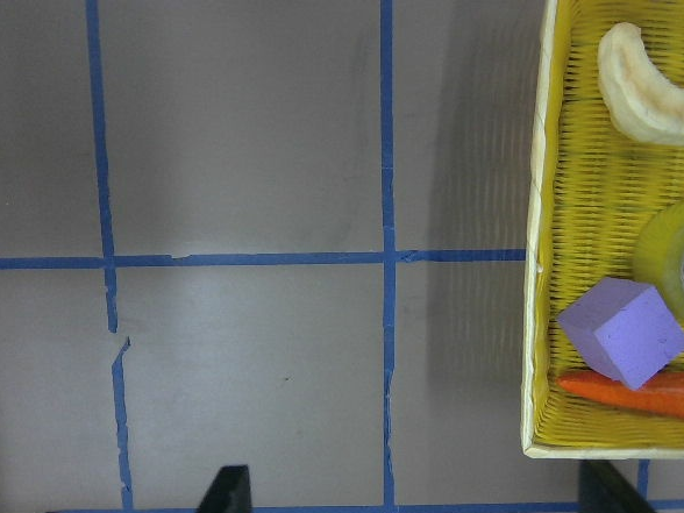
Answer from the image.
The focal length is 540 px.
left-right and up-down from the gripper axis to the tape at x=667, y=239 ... 22 cm right, 6 cm up.
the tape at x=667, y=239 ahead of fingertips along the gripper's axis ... 27 cm.
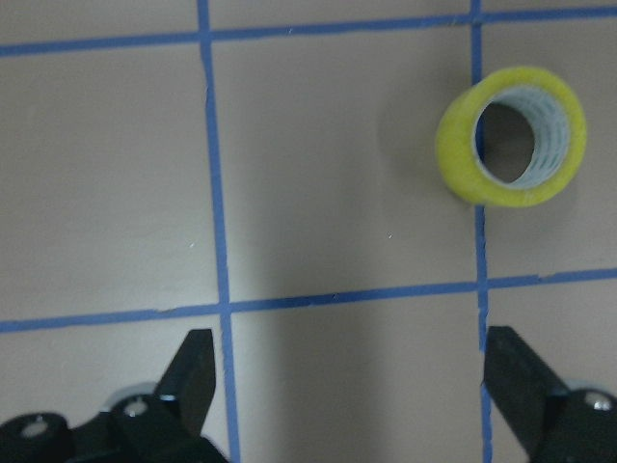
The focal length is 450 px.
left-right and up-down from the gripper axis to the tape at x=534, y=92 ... 16 cm right, 11 cm up.
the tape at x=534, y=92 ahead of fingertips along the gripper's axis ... 24 cm.
